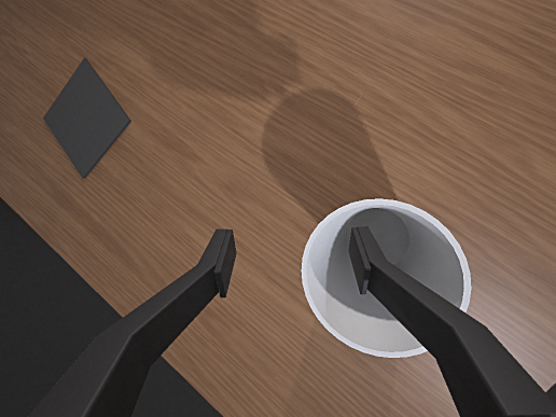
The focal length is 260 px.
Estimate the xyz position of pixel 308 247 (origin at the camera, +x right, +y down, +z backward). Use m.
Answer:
(0.018, 0.021, -0.147)

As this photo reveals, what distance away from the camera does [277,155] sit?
0.816 ft

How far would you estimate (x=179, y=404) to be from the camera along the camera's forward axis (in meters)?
1.428

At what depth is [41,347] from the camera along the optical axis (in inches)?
70.13

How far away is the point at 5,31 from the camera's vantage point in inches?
14.48

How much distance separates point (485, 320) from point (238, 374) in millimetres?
244

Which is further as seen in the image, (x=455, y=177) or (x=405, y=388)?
(x=405, y=388)

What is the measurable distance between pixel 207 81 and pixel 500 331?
348mm

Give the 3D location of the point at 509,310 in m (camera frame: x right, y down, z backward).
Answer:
(0.183, 0.079, -0.196)

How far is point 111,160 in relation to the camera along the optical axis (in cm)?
32.5

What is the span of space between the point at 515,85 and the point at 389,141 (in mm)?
97

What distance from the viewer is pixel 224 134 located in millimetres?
267

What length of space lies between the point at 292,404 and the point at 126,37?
0.439 meters

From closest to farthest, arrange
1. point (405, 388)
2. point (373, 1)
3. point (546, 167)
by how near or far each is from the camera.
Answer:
point (546, 167)
point (373, 1)
point (405, 388)

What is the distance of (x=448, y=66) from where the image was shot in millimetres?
188

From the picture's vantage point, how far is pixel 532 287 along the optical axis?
188mm

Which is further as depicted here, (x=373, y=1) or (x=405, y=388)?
(x=405, y=388)
